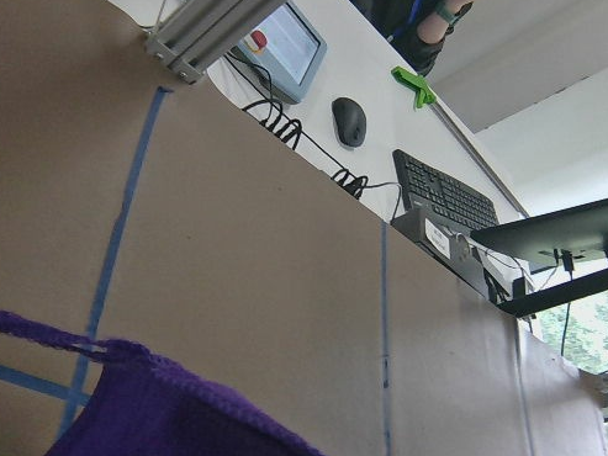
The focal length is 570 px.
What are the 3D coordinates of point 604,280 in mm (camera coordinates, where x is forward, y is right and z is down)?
(1113, 582, 102)

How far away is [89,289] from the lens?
48.0 cm

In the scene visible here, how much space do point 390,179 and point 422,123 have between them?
0.300 meters

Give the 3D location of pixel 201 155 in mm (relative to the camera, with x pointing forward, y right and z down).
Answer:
(642, -114, -81)

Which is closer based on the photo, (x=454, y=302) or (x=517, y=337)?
(x=454, y=302)

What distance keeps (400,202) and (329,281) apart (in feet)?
1.605

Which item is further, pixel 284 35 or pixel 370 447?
pixel 284 35

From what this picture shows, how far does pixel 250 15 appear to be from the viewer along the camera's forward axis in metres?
0.583

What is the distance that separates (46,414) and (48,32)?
0.352 metres

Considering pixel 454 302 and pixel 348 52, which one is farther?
pixel 348 52

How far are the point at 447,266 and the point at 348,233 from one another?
362 mm

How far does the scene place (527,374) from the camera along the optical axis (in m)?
1.088

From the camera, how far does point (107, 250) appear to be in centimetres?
50.7

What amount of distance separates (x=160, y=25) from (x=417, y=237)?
2.021ft

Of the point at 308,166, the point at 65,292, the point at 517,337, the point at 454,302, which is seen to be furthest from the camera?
the point at 517,337

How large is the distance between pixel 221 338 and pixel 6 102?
0.940 feet

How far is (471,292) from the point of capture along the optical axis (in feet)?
3.402

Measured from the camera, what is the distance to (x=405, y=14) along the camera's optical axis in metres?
1.550

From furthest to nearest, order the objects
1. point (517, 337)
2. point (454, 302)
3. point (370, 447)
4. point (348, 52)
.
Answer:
1. point (348, 52)
2. point (517, 337)
3. point (454, 302)
4. point (370, 447)

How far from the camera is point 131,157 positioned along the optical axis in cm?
56.6

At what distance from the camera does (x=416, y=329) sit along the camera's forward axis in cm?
84.8

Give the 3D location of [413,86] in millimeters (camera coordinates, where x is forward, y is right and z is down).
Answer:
(1453, 275, -354)

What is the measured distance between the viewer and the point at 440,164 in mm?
1421
